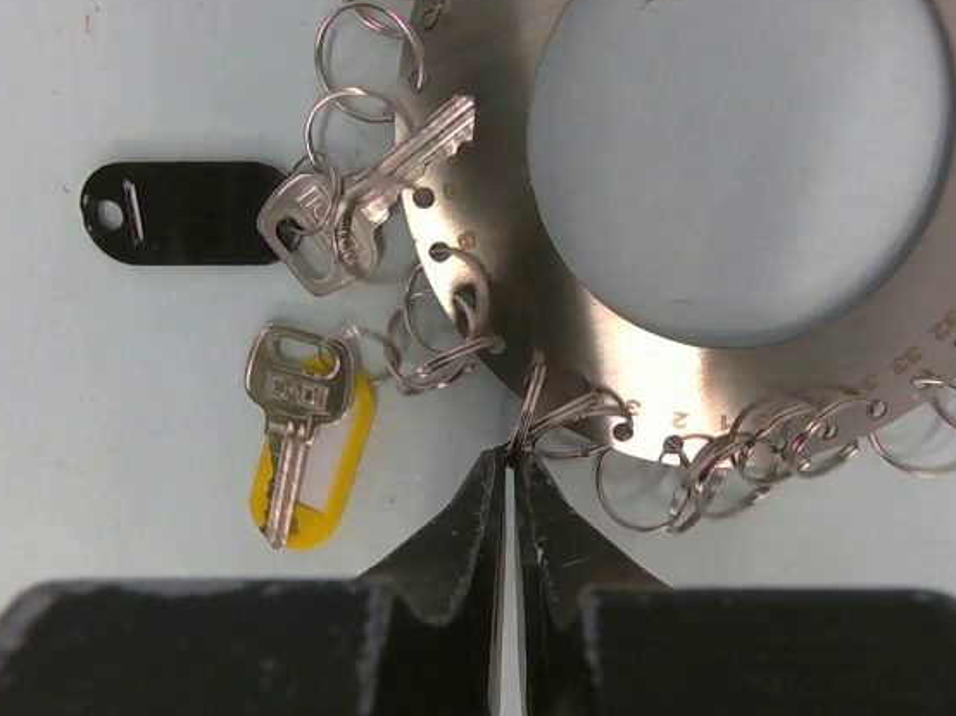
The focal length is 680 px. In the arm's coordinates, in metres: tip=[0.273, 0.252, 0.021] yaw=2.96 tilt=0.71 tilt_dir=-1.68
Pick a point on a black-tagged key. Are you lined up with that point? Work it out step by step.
Black-tagged key: pixel (188, 213)
Spot straight below the gripper: (509, 468)
Offset right in the picture ≈ -0.069 m
Offset up in the picture ≈ 0.056 m
Picture right, in the arm's axes = (cos(yaw), sin(yaw)) = (cos(2.96), sin(2.96)) = (-0.984, 0.181)
Picture up, in the arm's axes = (-sin(yaw), cos(yaw)) = (-0.181, -0.984)
Move = offset right × picture right + offset up × picture up = -0.069 × (-0.984, 0.181) + 0.056 × (-0.181, -0.984) = (0.058, -0.068) m
Target = tip + move = (0.273, 0.252) + (0.058, -0.068) = (0.331, 0.184) m
Length of the move = √(0.058² + (-0.068)²) = 0.089 m
Lined up (within 0.02 m)? 0.089 ≥ 0.02, so no
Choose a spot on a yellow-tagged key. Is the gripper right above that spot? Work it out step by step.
Yellow-tagged key: pixel (314, 461)
Spot straight below the gripper: (509, 468)
Offset right in the picture ≈ -0.047 m
Offset up in the picture ≈ 0.000 m
Picture right, in the arm's axes = (cos(yaw), sin(yaw)) = (cos(2.96), sin(2.96)) = (-0.984, 0.181)
Picture up, in the arm's axes = (-sin(yaw), cos(yaw)) = (-0.181, -0.984)
Move = offset right × picture right + offset up × picture up = -0.047 × (-0.984, 0.181) + 0.000 × (-0.181, -0.984) = (0.046, -0.009) m
Target = tip + move = (0.273, 0.252) + (0.046, -0.009) = (0.319, 0.243) m
Length of the move = √(0.046² + (-0.009)²) = 0.047 m
Lined up (within 0.02 m)? 0.047 ≥ 0.02, so no
